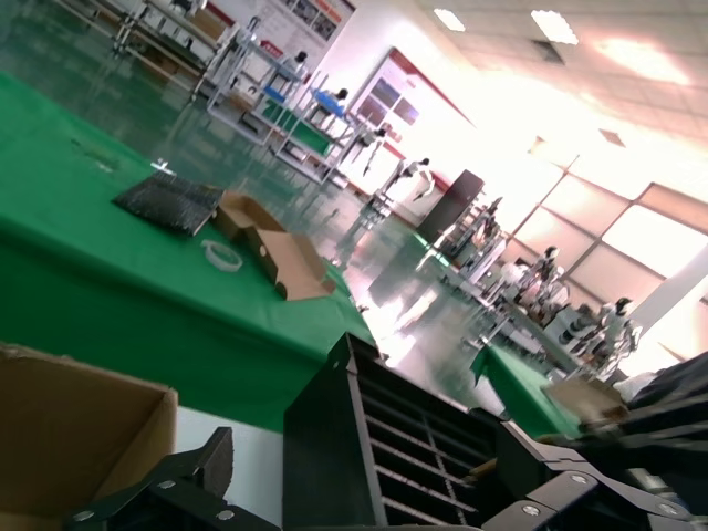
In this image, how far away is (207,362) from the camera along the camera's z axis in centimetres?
84.5

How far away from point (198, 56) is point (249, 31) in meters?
0.90

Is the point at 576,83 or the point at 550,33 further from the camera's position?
the point at 576,83

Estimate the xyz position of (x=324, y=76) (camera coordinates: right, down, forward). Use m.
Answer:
(-0.480, -3.392, 7.858)

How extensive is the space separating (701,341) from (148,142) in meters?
7.97

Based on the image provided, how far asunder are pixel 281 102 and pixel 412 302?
12.821 feet

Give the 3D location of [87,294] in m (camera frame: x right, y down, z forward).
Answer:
(-0.437, 0.052, 0.716)

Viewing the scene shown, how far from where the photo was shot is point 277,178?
225.98 inches

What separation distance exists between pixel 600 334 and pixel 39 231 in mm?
4530

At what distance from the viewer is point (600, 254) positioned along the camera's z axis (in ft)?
26.53

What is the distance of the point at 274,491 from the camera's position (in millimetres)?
524

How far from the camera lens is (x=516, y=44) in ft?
22.33

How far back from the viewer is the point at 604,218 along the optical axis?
26.776 feet

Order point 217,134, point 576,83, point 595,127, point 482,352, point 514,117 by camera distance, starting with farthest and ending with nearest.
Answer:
point 514,117, point 595,127, point 576,83, point 217,134, point 482,352

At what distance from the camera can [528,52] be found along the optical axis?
6780mm

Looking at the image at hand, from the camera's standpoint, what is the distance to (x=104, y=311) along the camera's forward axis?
736 millimetres

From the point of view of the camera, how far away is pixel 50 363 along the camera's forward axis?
280 mm

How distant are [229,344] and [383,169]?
7.84 m

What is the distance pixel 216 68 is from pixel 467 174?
16.515ft

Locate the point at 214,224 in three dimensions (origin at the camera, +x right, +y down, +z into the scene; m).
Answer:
(-0.353, -0.102, 1.118)

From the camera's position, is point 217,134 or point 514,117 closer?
point 217,134

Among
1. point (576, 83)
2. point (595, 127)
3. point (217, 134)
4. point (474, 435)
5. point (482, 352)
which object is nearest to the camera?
point (474, 435)

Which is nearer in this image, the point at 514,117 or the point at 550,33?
the point at 550,33
